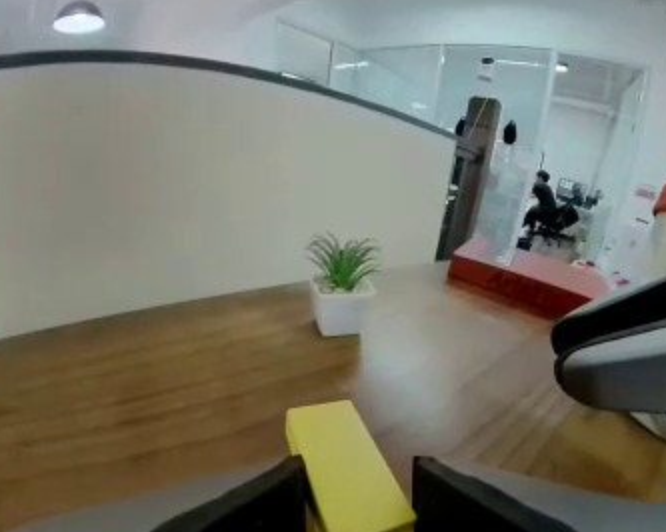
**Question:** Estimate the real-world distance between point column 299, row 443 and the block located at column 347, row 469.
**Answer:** about 2.1 cm

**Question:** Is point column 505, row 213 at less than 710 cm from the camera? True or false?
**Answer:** true

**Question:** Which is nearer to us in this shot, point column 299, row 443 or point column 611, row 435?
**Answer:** point column 299, row 443

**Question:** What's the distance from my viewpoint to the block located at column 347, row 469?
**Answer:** about 9.1 cm

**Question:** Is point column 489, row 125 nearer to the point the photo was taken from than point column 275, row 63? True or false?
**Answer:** true

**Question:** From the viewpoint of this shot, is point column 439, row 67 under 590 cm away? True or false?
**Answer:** true

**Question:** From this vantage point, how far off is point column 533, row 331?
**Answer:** about 30.4 cm

